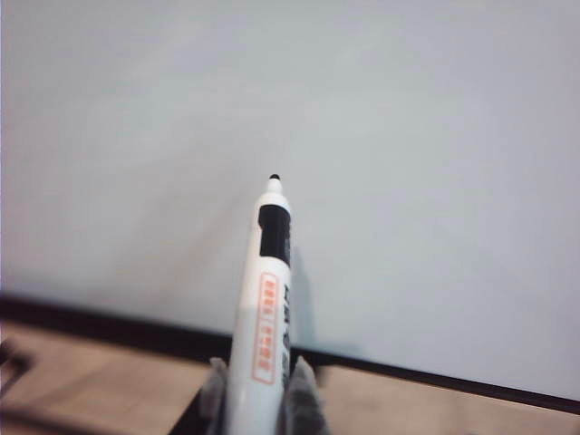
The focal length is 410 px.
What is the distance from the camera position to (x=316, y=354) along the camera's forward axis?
1.219ft

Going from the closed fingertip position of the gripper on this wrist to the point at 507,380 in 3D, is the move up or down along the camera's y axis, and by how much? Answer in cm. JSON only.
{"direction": "down", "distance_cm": 9.3}

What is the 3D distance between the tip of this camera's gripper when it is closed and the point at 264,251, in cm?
4.2

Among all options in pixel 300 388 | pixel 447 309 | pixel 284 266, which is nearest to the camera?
pixel 300 388

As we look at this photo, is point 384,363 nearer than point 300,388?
No

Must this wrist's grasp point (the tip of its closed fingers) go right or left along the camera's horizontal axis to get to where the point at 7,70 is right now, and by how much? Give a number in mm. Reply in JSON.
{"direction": "left", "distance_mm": 211}

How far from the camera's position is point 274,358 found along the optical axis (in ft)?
0.33

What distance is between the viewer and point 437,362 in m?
0.34

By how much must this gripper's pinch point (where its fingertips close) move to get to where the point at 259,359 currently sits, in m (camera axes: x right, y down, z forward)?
(0.000, -0.003, 0.003)

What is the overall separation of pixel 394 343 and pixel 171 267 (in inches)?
7.77

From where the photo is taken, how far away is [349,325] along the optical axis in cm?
34.1

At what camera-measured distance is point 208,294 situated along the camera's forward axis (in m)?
0.36

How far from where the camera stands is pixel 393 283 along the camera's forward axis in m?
0.31

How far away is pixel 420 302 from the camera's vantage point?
0.31m

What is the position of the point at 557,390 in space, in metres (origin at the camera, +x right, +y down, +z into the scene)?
(0.204, 0.135, 0.320)

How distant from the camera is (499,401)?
0.34 meters

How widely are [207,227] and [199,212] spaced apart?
1.3 centimetres

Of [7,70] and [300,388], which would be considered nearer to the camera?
[300,388]

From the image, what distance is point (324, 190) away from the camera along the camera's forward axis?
0.954ft

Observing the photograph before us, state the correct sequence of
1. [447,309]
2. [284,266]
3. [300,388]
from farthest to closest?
[447,309] → [284,266] → [300,388]

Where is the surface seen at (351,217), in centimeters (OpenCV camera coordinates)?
(4.0, 0.1, 29.5)

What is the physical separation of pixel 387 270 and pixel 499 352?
109 millimetres

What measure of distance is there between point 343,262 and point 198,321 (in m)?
0.15

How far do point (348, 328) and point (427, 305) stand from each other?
6.9 cm

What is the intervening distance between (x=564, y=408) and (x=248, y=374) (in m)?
0.34

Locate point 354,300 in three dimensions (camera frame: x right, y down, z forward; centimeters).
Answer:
(4.7, 6.6, 32.5)

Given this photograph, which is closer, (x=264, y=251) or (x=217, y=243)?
(x=264, y=251)
